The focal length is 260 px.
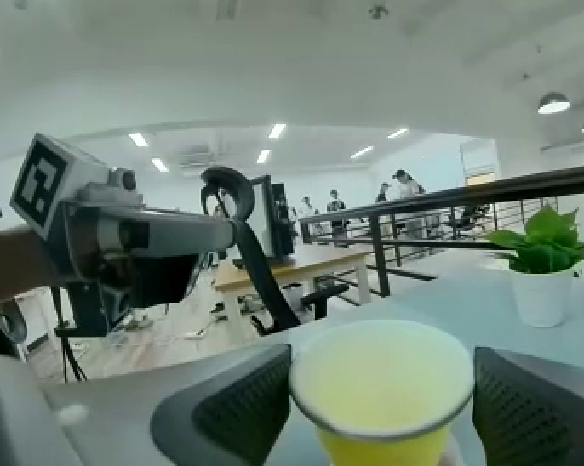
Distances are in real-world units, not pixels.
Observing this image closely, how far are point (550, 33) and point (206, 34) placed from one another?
493.0 cm

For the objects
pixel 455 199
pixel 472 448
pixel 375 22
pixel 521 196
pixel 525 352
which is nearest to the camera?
pixel 472 448

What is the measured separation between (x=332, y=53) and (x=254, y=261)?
3501 mm

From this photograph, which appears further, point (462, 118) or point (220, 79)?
point (462, 118)

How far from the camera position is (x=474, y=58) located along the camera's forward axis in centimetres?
306.7

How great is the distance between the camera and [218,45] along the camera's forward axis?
2.70 m

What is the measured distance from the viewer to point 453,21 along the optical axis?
245.3 cm

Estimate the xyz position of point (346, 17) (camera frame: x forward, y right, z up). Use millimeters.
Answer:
(2702, 501, 2778)

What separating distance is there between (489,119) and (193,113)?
206.89 inches

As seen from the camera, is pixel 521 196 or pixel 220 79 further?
pixel 220 79

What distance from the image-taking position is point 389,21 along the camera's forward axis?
8.859 ft

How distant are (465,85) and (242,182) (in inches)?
194.48

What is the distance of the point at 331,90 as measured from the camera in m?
3.25

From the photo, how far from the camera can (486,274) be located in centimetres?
57.5

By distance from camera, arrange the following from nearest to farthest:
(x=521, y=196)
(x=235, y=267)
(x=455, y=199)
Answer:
(x=521, y=196) < (x=455, y=199) < (x=235, y=267)

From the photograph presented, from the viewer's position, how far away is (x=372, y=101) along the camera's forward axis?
11.271 ft

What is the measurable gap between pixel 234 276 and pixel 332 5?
323.5 centimetres

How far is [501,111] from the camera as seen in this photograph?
3.85 meters

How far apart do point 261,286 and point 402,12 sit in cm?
380.7

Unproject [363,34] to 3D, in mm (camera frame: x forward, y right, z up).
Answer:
(2960, 806, 2779)

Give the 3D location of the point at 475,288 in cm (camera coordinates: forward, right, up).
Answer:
(51.1, 43.7, -14.4)

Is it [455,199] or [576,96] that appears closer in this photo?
[455,199]

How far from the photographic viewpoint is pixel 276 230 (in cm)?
137.9
